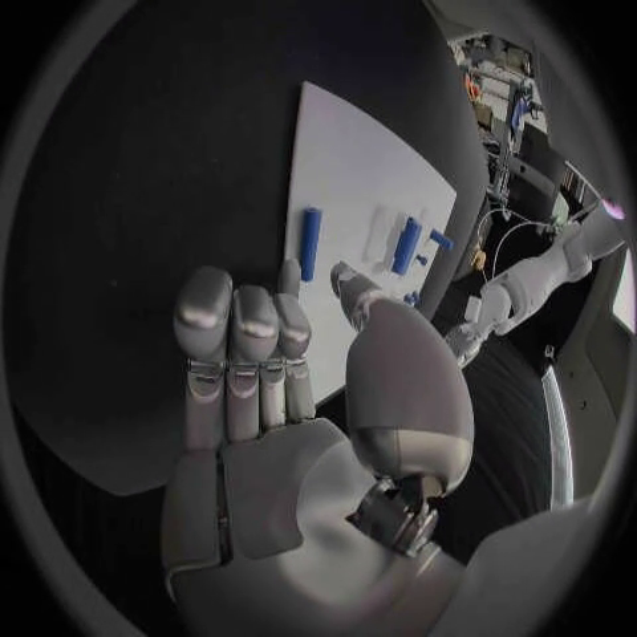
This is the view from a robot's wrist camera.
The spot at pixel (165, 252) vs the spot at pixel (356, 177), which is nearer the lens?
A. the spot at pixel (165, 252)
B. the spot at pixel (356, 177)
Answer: A. the spot at pixel (165, 252)
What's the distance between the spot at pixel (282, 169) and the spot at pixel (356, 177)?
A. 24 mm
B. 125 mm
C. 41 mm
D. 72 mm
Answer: D. 72 mm
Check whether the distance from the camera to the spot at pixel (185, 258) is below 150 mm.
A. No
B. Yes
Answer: B. Yes
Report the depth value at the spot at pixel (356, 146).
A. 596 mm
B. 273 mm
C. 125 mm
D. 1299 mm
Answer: C. 125 mm
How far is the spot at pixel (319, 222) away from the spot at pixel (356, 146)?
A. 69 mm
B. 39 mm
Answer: A. 69 mm
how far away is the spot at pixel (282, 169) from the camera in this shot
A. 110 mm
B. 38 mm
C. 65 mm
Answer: A. 110 mm
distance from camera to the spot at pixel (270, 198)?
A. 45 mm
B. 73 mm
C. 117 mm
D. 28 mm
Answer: C. 117 mm
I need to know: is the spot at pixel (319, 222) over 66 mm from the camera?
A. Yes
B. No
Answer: A. Yes
